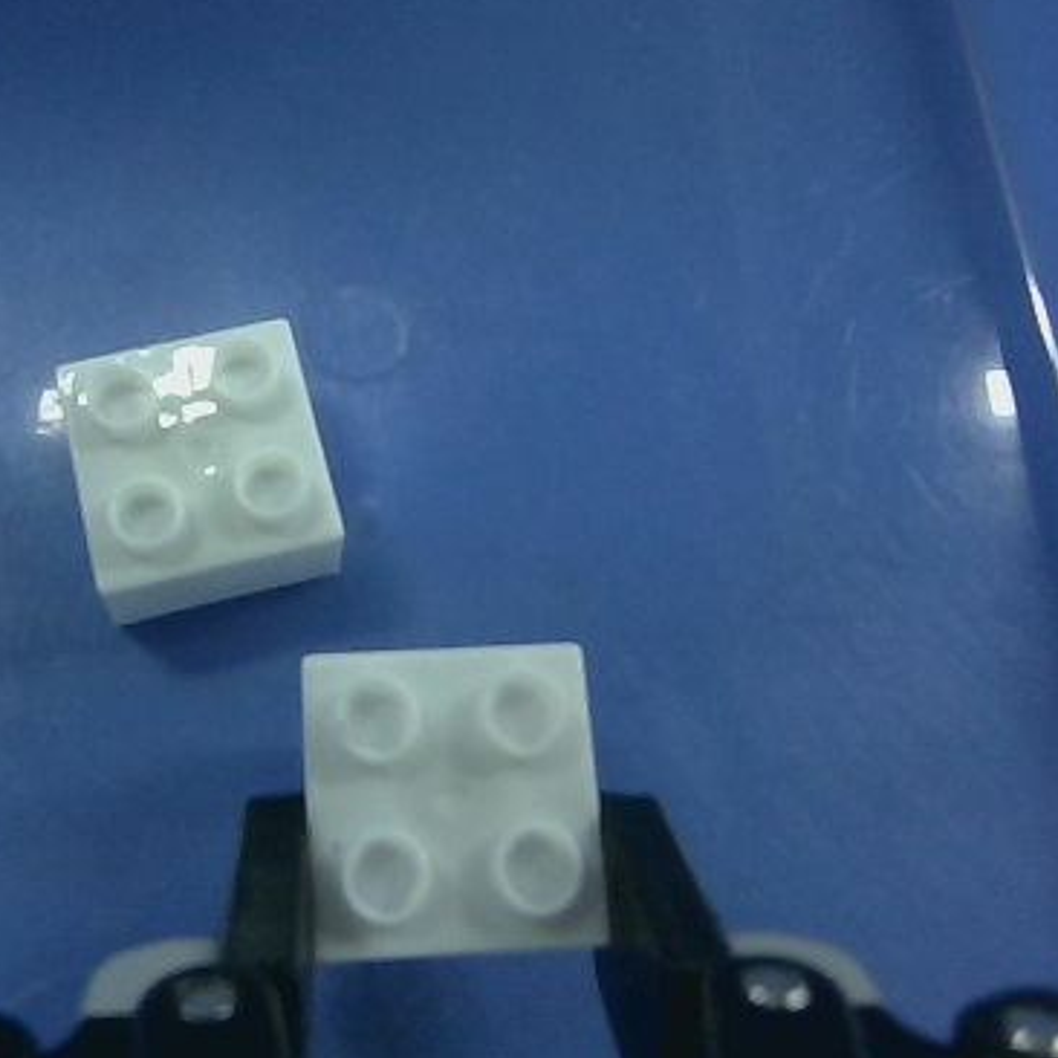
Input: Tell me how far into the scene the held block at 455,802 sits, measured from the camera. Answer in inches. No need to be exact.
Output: The held block at 455,802 sits about 6 in away.
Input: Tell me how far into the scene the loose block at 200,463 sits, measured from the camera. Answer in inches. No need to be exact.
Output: The loose block at 200,463 sits about 7 in away.
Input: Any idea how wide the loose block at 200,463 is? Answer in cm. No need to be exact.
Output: Just about 3 cm.
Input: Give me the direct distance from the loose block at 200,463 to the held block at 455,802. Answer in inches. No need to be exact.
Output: Approximately 2 in.
